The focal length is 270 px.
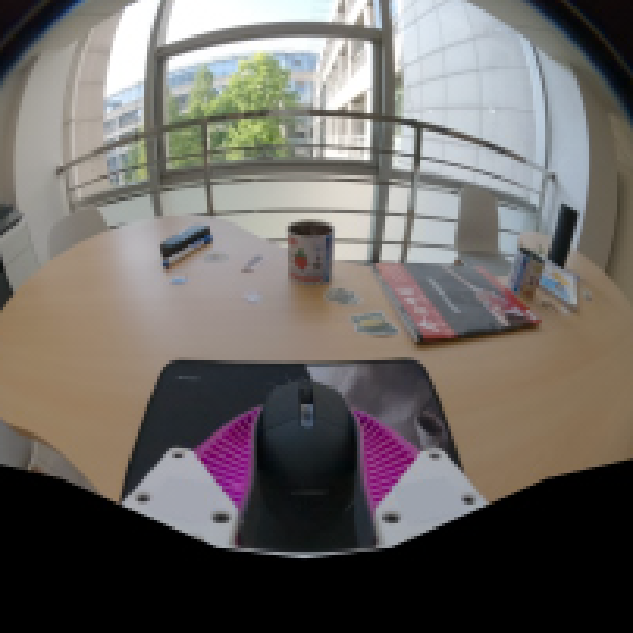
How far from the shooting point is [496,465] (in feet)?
0.62

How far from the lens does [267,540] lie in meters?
0.15

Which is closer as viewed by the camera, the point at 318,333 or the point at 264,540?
the point at 264,540

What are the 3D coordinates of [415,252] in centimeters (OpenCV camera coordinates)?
(70.9, -45.4, 183.8)

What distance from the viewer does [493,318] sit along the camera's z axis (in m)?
0.37

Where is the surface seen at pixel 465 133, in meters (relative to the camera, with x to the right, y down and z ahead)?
(1.003, -1.193, 1.287)

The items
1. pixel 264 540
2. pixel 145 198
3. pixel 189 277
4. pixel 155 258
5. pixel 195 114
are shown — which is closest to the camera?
pixel 264 540

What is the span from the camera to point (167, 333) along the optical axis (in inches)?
12.92

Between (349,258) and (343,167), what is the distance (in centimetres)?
64.1

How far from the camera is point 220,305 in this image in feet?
1.25

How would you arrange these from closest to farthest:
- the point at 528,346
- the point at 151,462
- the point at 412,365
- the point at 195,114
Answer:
the point at 151,462 < the point at 412,365 < the point at 528,346 < the point at 195,114

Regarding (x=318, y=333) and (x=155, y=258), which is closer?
(x=318, y=333)

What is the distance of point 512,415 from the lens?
235 mm

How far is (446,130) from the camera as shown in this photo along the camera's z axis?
4.199ft

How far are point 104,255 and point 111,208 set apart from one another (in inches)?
59.98

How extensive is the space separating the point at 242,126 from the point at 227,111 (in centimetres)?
16.3

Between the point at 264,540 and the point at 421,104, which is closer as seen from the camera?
the point at 264,540

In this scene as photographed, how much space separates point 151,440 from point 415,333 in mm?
323

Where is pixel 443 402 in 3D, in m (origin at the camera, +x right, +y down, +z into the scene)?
(0.135, 0.091, 0.258)

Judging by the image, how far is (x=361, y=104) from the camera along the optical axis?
1.29 m

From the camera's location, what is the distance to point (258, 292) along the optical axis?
0.41 meters

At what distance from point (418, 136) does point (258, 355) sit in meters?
1.67

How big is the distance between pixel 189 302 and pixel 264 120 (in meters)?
1.46
